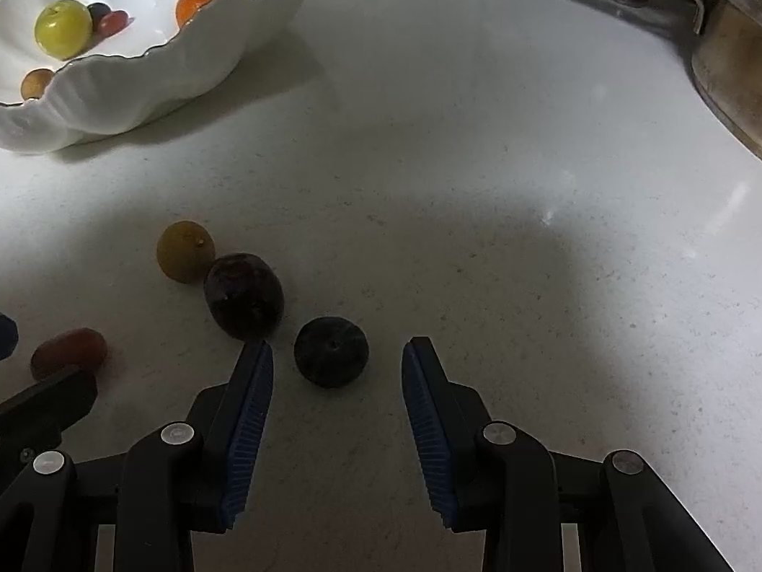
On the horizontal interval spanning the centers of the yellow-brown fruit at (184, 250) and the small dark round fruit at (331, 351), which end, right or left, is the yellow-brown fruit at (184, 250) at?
Left.
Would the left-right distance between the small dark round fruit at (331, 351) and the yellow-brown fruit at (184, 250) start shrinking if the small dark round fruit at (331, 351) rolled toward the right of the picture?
No.
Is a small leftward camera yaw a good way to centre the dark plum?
Yes.
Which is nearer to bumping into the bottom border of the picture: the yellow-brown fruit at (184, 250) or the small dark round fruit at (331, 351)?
The small dark round fruit.
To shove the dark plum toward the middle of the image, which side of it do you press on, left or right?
Left.
